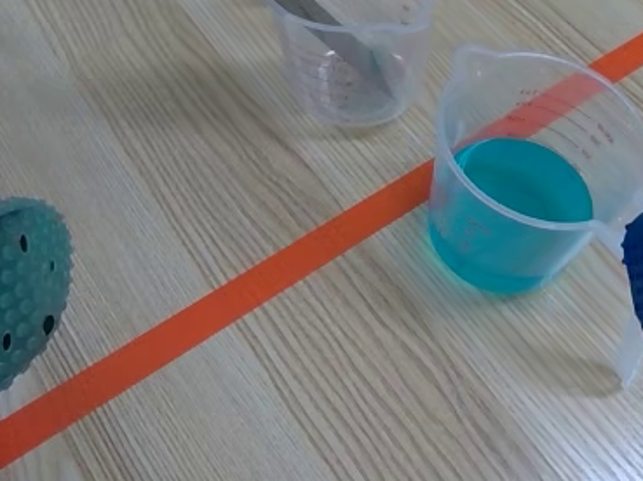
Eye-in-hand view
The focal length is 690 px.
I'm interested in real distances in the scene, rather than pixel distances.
Measure the straight-line distance from the spot at pixel [312, 175] to the spot at pixel [201, 237]. A rough figure will do. Reply in plain English.
From the spot at pixel [312, 175] to the spot at pixel [201, 237] it is 68 mm.
Can you estimate how far the spot at pixel [173, 372] is from the spot at pixel [330, 443]? A rough figure will do. Reply in plain English.
Taking depth into account, the spot at pixel [330, 443] and the spot at pixel [173, 372] are 82 mm apart.
Which is farther out, the spot at pixel [495, 464] or the spot at pixel [312, 175]? Reply in plain English.
Of the spot at pixel [495, 464] and the spot at pixel [312, 175], the one sitting further away is the spot at pixel [312, 175].
which is nearer, the spot at pixel [612, 410] or the spot at pixel [201, 237]
Reply in plain English.
Looking at the spot at pixel [612, 410] and the spot at pixel [201, 237], what sits nearer the lens is the spot at pixel [612, 410].
i need the depth for the spot at pixel [469, 314]
A rough figure will do. Reply in plain English.
Along the camera's viewing axis, the spot at pixel [469, 314] is 336 mm out.
How far off is the spot at pixel [173, 372] from whoever took this picture? A rough figure will do. Reply in plain English.
The scene depth at the spot at pixel [173, 372] is 336 mm.
